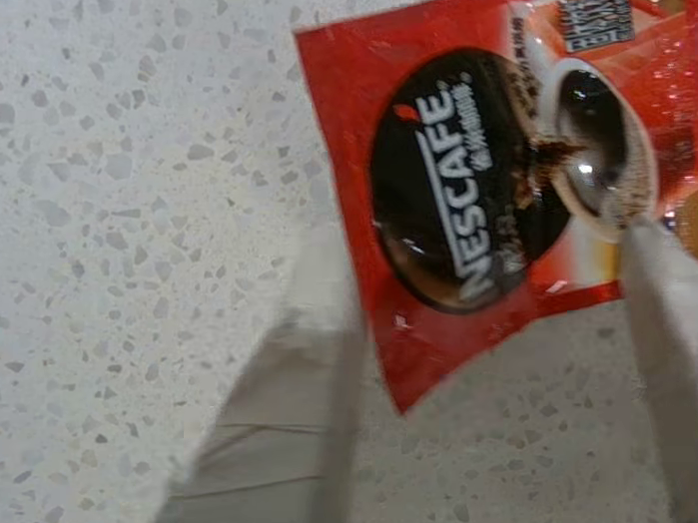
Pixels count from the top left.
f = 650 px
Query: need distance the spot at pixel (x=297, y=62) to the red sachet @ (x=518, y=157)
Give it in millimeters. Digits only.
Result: 43
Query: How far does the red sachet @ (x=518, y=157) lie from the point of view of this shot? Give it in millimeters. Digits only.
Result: 113
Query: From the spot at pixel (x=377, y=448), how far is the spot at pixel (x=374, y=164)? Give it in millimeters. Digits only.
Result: 58
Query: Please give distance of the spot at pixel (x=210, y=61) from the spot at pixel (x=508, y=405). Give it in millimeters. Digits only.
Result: 86
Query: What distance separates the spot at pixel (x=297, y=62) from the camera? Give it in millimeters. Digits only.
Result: 119
